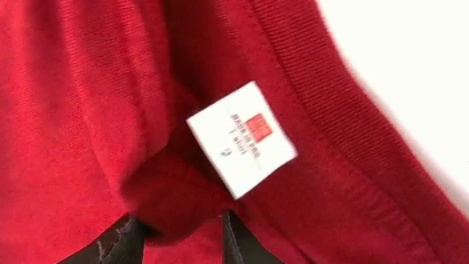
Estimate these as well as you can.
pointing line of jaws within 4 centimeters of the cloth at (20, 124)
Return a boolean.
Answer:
false
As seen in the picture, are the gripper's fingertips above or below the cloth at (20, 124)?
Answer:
In the picture, the gripper's fingertips are below the cloth at (20, 124).
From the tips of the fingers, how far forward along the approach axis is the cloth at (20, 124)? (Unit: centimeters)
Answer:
That'd be 3 centimeters.
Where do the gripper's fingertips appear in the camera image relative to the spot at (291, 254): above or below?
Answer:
In the camera image, the gripper's fingertips are above the spot at (291, 254).
